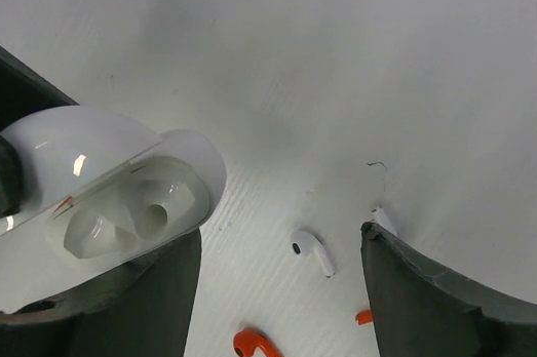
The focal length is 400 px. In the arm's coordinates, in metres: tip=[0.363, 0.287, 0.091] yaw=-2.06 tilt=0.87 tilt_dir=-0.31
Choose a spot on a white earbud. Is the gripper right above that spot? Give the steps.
White earbud: at (307, 244)
Going straight down, the gripper lands at: (309, 210)
Gap right in the picture ≈ 0.000 m
Gap up in the picture ≈ -0.019 m
Picture right, in the arm's axes = (cos(yaw), sin(yaw)) = (cos(-2.06), sin(-2.06)) = (-0.470, -0.883)
Picture up, in the arm's axes = (-sin(yaw), cos(yaw)) = (0.883, -0.470)
Move = gap right × picture right + gap up × picture up = 0.000 × (-0.470, -0.883) + (-0.019) × (0.883, -0.470) = (-0.017, 0.009) m
Target = tip + move = (0.363, 0.287) + (-0.017, 0.009) = (0.346, 0.296) m
Length of the move = √((-0.017)² + 0.009²) = 0.019 m
Lined up (within 0.02 m)? 0.019 < 0.02, so yes
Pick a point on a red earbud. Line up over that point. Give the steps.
Red earbud: at (247, 340)
Going straight down, the gripper lands at: (309, 210)
Gap right in the picture ≈ -0.035 m
Gap up in the picture ≈ -0.075 m
Picture right, in the arm's axes = (cos(yaw), sin(yaw)) = (cos(-2.06), sin(-2.06)) = (-0.470, -0.883)
Picture up, in the arm's axes = (-sin(yaw), cos(yaw)) = (0.883, -0.470)
Move = gap right × picture right + gap up × picture up = -0.035 × (-0.470, -0.883) + (-0.075) × (0.883, -0.470) = (-0.050, 0.066) m
Target = tip + move = (0.363, 0.287) + (-0.050, 0.066) = (0.313, 0.353) m
Length of the move = √((-0.050)² + 0.066²) = 0.083 m
Lined up already (within 0.02 m)? 0.083 ≥ 0.02, so no
